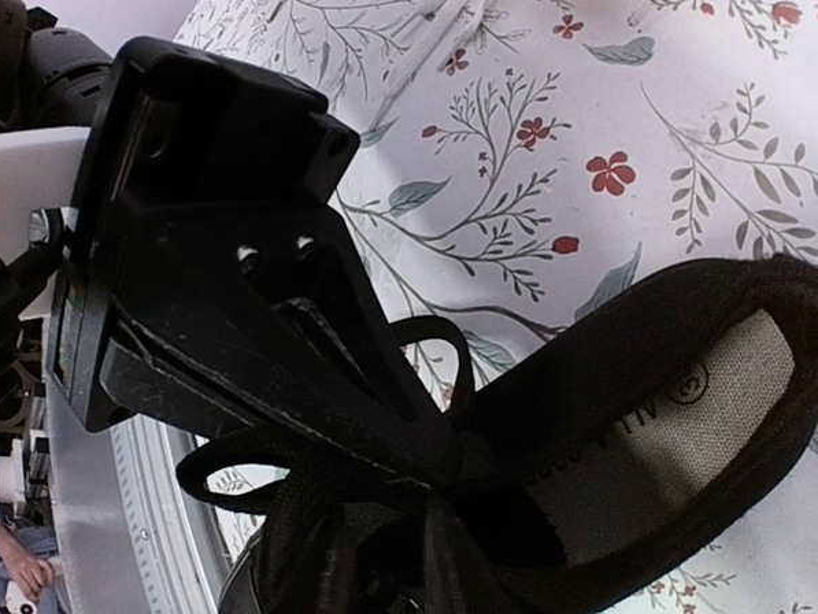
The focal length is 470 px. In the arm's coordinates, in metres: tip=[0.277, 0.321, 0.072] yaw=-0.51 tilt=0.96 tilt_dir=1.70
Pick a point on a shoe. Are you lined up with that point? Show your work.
Shoe: pixel (640, 432)
Going straight down, the gripper lands at: (387, 521)
Error right in the picture ~ 0.045 m
Error up in the picture ~ 0.015 m
Picture right, in the arm's axes = (cos(yaw), sin(yaw)) = (cos(-0.51), sin(-0.51)) = (0.873, -0.488)
Picture up, in the arm's axes = (-sin(yaw), cos(yaw)) = (0.488, 0.873)
Move = error right * picture right + error up * picture up = 0.045 * (0.873, -0.488) + 0.015 * (0.488, 0.873) = (0.047, -0.009) m
Goal = tip + move = (0.277, 0.321) + (0.047, -0.009) = (0.324, 0.312) m
Distance to move = sqrt(0.047**2 + (-0.009)**2) = 0.048 m
Lined up (within 0.02 m)? 0.048 >= 0.02, so no
